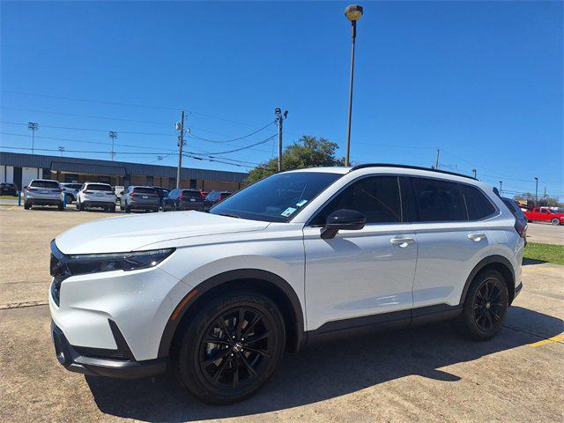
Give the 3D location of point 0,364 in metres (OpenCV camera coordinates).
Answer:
(-2.29, 1.24, 3.34)

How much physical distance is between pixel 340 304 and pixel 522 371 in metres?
1.96

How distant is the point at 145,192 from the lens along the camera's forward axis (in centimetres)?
2367

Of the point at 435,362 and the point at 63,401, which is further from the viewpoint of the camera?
the point at 435,362

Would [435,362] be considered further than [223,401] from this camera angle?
Yes

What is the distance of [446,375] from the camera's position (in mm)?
3566

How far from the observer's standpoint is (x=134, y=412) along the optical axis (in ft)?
9.06

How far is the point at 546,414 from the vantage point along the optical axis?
3047mm

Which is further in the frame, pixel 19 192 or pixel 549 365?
pixel 19 192

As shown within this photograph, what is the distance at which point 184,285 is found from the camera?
265 centimetres

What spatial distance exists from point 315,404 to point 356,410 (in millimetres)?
300

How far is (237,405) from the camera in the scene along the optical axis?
2912 mm

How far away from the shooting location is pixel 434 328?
493cm

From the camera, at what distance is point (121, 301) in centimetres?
253

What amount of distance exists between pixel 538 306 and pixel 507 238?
8.10 ft

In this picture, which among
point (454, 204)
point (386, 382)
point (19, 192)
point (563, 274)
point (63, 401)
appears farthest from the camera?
point (19, 192)

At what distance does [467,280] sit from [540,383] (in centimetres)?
106

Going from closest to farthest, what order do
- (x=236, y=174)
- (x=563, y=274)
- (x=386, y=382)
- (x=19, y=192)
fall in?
(x=386, y=382), (x=563, y=274), (x=19, y=192), (x=236, y=174)

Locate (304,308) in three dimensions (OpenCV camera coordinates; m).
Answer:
(0.17, 0.74, 3.12)

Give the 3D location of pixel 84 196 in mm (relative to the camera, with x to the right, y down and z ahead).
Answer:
(-11098, -816, 23016)

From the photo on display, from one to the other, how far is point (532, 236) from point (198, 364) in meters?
23.9

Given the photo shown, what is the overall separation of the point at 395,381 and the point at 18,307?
13.9 feet

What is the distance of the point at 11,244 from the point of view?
8969mm
